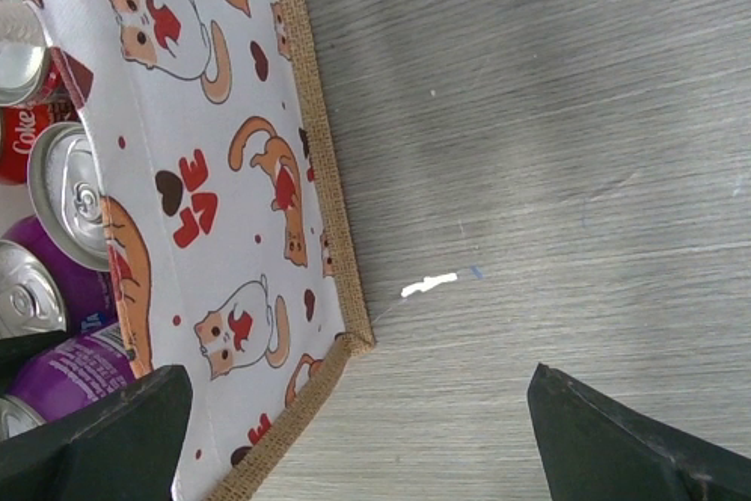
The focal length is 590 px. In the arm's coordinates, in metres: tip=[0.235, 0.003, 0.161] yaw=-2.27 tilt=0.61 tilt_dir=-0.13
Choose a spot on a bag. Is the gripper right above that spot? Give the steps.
Bag: at (181, 38)
Where the gripper would land: (476, 234)
Offset right in the image ≈ -0.082 m
Offset up in the image ≈ 0.083 m
Image right, in the arm's axes = (cos(yaw), sin(yaw)) = (cos(-2.27), sin(-2.27)) = (-0.644, -0.765)
Image up, in the arm's axes = (-sin(yaw), cos(yaw)) = (0.765, -0.644)
Move = offset right · image right + offset up · image up = -0.082 · (-0.644, -0.765) + 0.083 · (0.765, -0.644) = (0.116, 0.009) m
New position = tip + move = (0.235, 0.003) + (0.116, 0.009) = (0.351, 0.012) m
Distance to move = √(0.116² + 0.009²) = 0.116 m
Lined up (within 0.02 m)? 0.116 ≥ 0.02, so no
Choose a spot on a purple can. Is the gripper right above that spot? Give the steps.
Purple can: at (64, 381)
Where the gripper would land: (476, 234)
Offset right in the image ≈ -0.111 m
Offset up in the image ≈ -0.027 m
Image right, in the arm's axes = (cos(yaw), sin(yaw)) = (cos(-2.27), sin(-2.27)) = (-0.644, -0.765)
Image up, in the arm's axes = (-sin(yaw), cos(yaw)) = (0.765, -0.644)
Move = offset right · image right + offset up · image up = -0.111 · (-0.644, -0.765) + (-0.027) · (0.765, -0.644) = (0.051, 0.102) m
New position = tip + move = (0.235, 0.003) + (0.051, 0.102) = (0.286, 0.105) m
Distance to move = √(0.051² + 0.102²) = 0.114 m
Lined up (within 0.02 m)? 0.114 ≥ 0.02, so no
